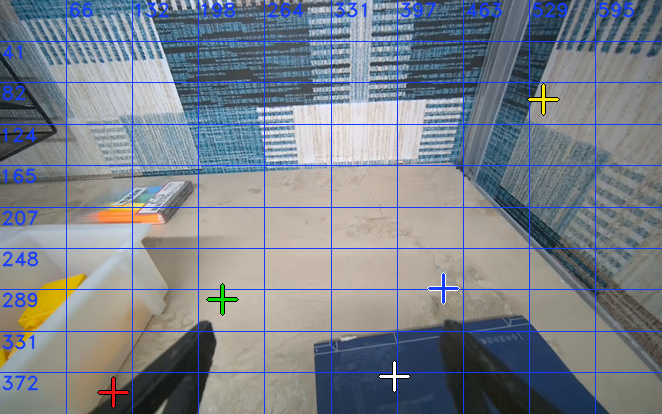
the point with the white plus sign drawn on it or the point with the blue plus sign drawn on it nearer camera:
the point with the white plus sign drawn on it
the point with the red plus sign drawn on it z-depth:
17.6cm
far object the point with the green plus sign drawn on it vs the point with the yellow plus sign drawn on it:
the point with the yellow plus sign drawn on it
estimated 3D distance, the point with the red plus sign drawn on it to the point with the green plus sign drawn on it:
9.3cm
